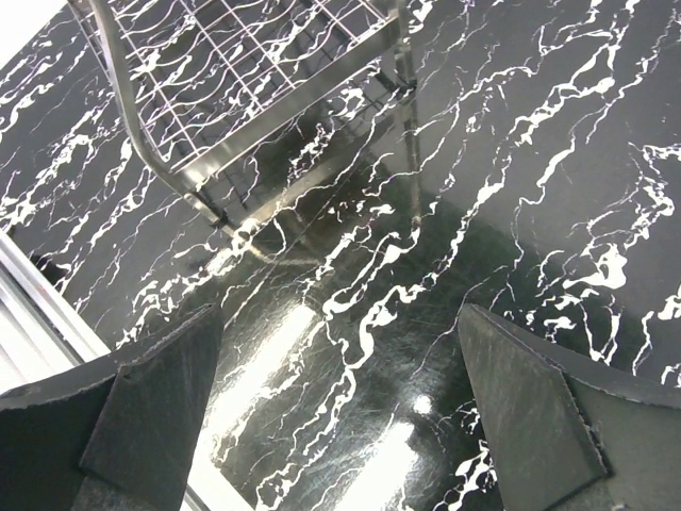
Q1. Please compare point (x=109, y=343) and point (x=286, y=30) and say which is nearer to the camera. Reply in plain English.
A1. Between point (x=109, y=343) and point (x=286, y=30), the one closer to the camera is point (x=109, y=343).

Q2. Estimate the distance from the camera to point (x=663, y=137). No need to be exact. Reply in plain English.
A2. From the look of it, point (x=663, y=137) is 381 millimetres from the camera.

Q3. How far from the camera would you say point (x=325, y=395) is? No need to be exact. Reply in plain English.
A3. The camera sees point (x=325, y=395) at a depth of 373 millimetres.

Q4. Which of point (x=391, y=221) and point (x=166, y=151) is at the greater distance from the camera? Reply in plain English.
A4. In this photo, of point (x=391, y=221) and point (x=166, y=151), the more distant one is point (x=166, y=151).

